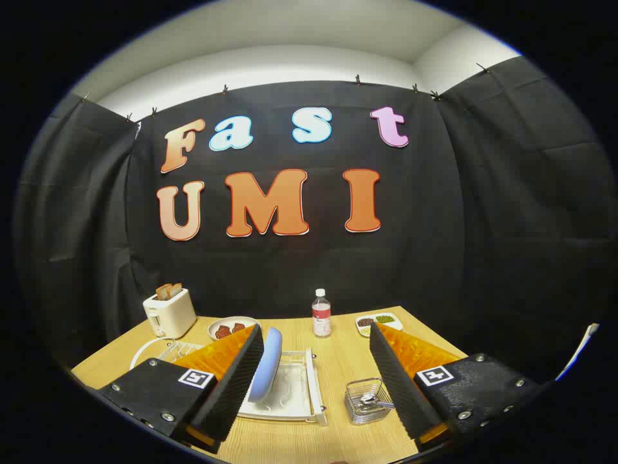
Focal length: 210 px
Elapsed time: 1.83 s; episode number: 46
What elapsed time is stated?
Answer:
1.83 s
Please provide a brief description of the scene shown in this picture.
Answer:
A two-jawed gripper holds a pale blue plate above a white rack on a wooden table set with food, a bottle and a toaster, in front of a black curtain decorated with colourful letters.
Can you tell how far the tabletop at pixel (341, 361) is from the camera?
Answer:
43.0cm
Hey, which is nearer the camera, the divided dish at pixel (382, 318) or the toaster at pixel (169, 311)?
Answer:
the toaster
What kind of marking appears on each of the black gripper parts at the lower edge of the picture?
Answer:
Each part bears a square black-and-white marker resembling a printed code.
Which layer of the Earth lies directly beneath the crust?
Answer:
The mantle
